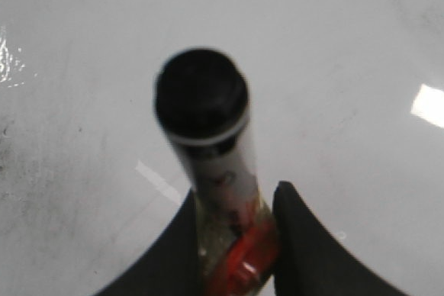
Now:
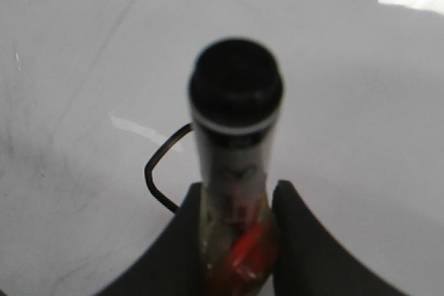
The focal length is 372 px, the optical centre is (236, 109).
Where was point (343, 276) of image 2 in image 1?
on the gripper
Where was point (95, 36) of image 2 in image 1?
hidden
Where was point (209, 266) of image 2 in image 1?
on the gripper
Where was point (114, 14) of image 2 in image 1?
hidden
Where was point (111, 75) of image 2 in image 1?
hidden
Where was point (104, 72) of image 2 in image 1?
hidden
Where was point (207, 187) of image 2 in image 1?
on the gripper
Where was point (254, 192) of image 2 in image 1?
on the gripper
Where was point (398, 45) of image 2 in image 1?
out of view
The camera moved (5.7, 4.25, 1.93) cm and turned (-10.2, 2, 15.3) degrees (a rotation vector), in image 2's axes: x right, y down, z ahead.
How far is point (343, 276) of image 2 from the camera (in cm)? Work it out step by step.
In image 1: it moves with the camera, so can't triangulate
Estimated depth ≈ 6.6 cm
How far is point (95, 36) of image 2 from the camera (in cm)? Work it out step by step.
In image 1: hidden, so can't triangulate
Estimated depth ≈ 23.3 cm
